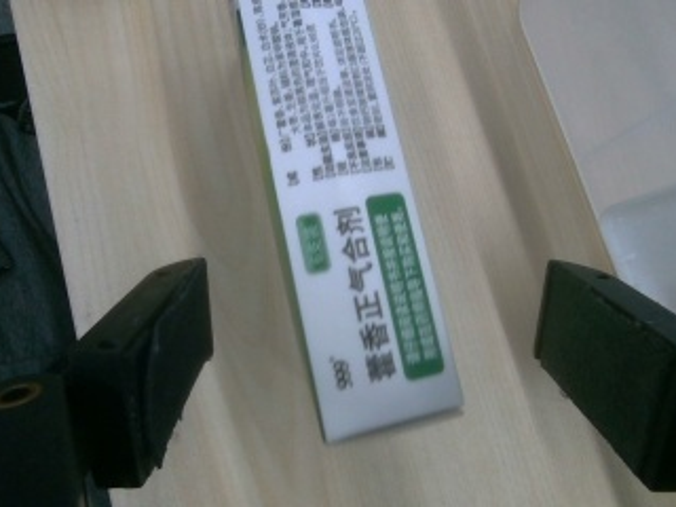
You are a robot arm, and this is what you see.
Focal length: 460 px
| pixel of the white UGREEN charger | not in frame |
